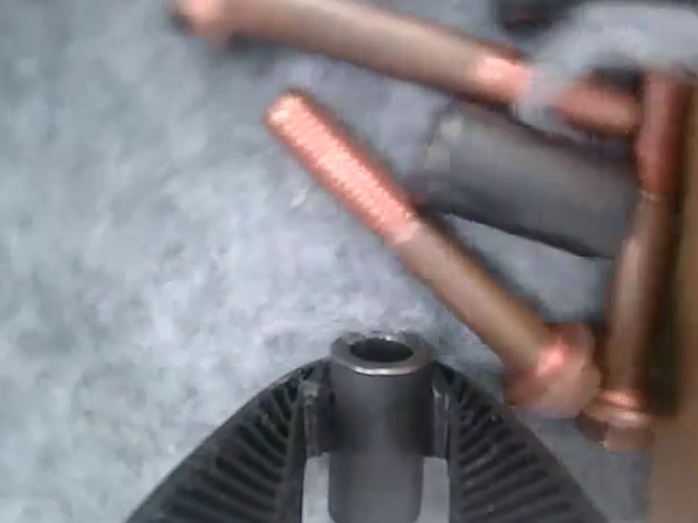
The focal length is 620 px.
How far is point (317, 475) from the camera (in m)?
0.129
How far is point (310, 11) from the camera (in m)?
0.100
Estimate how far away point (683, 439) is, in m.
0.119
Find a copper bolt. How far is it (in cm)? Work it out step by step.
Pixel: (547, 357)
Edges: (270, 130), (590, 397)
Span in the image = sqrt((590 - 270)**2 + (397 - 130)**2) = 417 px
True span ~ 7.9 cm
Distance from the camera = focal length * true span / span in the image = 620 * 7.9 / 417 = 11.7 cm
